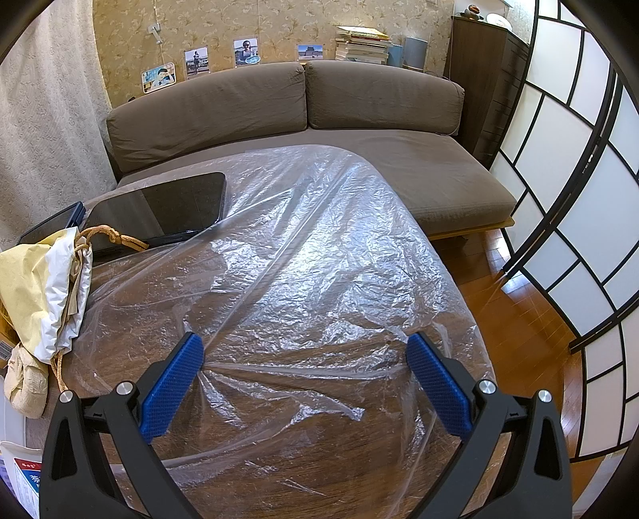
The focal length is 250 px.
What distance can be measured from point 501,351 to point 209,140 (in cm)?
154.2

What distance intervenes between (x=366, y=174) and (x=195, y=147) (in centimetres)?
104.5

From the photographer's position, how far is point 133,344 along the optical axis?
9.5 cm

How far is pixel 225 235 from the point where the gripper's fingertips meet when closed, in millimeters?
73

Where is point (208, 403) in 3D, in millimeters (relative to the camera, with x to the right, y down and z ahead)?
(-41, 56, 84)

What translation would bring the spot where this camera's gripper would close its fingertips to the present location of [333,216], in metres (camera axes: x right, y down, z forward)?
(0.013, -0.066, 0.009)

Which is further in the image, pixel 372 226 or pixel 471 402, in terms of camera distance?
pixel 372 226

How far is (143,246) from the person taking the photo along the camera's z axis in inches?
4.90

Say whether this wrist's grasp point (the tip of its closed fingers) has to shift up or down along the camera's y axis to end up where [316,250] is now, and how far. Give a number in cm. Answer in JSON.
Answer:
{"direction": "up", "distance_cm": 4.5}

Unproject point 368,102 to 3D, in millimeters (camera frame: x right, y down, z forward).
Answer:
(278, -770, 924)

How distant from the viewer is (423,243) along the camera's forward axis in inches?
4.94

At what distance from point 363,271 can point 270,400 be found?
7.2 centimetres

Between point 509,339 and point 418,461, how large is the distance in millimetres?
1098

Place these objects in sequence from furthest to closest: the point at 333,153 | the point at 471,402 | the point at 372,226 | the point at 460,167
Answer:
1. the point at 460,167
2. the point at 333,153
3. the point at 372,226
4. the point at 471,402

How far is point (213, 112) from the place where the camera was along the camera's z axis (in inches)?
32.76

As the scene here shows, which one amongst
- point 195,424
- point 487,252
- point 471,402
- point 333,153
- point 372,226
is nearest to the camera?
point 471,402

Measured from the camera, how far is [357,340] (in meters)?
0.10

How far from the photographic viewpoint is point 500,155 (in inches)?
40.56

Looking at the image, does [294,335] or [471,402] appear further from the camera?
[294,335]

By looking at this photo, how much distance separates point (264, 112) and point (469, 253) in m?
1.16

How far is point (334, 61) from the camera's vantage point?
801 millimetres

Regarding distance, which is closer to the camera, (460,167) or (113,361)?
(113,361)

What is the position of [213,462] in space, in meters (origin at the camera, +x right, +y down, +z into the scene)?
(-0.037, 0.077, 0.069)

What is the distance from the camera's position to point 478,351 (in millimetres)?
90

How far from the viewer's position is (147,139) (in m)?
0.82

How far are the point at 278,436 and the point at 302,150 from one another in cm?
18.9

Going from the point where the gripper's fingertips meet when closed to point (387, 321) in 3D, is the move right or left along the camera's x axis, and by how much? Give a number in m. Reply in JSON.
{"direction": "right", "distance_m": 0.034}
